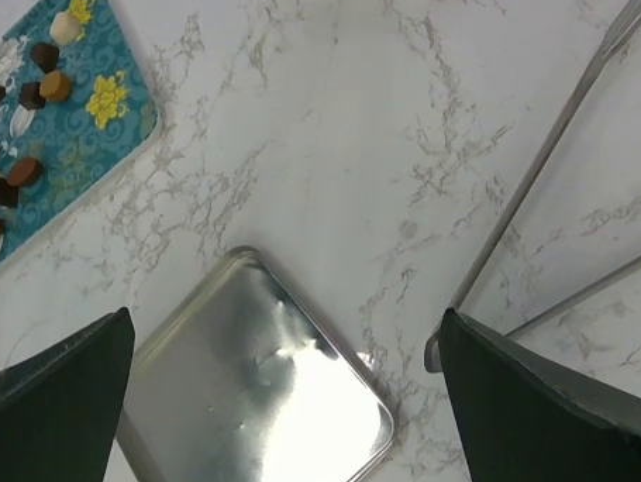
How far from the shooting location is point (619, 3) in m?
0.366

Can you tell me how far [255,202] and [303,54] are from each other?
0.130 metres

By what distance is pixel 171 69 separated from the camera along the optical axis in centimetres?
51.2

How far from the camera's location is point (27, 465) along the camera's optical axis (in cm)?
8.8

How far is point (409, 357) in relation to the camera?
360 mm

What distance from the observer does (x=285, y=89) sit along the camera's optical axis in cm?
45.4

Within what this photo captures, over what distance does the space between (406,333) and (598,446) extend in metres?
0.293

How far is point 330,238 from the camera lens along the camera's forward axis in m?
0.403

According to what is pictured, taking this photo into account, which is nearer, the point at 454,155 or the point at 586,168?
the point at 586,168

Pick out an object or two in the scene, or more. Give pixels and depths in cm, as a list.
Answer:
- chocolate [24, 172]: 52.9 cm
- teal floral tray [103, 143]: 51.7 cm

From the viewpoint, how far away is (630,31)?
35.8 cm

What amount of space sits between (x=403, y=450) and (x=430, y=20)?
0.307 metres

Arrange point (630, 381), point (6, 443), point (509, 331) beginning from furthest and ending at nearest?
point (509, 331) > point (630, 381) > point (6, 443)

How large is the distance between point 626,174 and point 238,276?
0.269 metres

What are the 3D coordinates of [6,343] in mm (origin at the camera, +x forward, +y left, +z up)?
(510, 303, -98)

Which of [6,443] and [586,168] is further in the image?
[586,168]

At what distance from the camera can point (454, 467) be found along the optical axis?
33.3 cm

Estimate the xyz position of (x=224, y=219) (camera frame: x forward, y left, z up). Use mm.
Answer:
(445, 78, 18)
